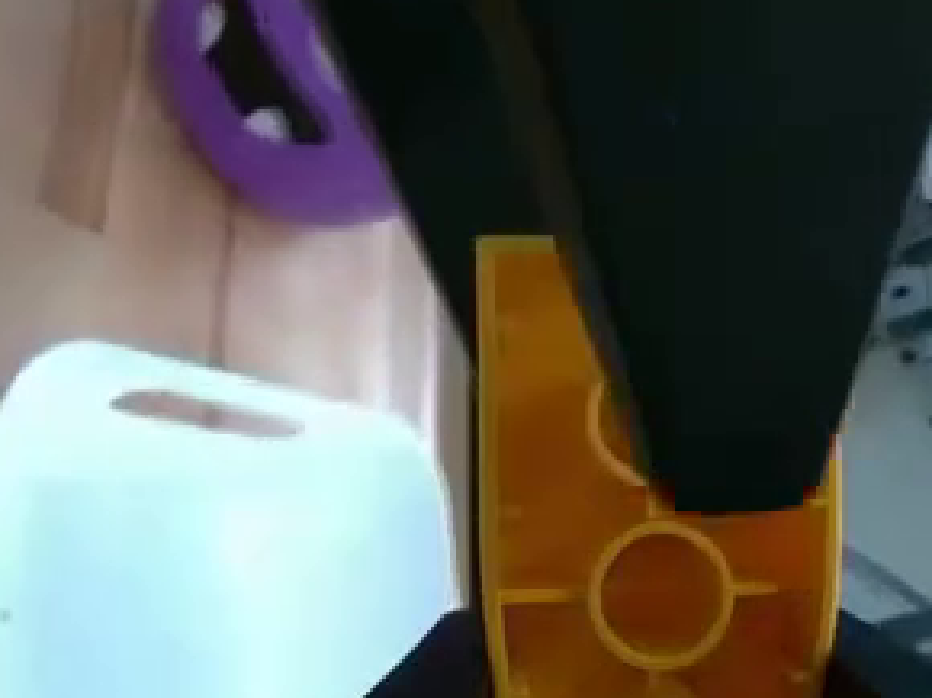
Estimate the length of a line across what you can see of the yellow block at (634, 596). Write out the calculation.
True size ≈ 3.0 cm
Edge pixels: (487, 599), (834, 594)
Size in the image = √((834 - 487)² + (599 - 594)²) = 347 px
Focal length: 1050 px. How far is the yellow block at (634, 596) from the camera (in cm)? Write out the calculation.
Distance = focal length × true size / size in the image = 1050 × 3.0 / 347 = 9.1 cm
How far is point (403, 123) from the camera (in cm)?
11.8
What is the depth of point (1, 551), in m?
0.283
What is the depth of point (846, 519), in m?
3.513
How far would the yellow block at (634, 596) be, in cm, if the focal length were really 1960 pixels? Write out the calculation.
Distance = focal length × true size / size in the image = 1960 × 3.0 / 347 = 16.9 cm
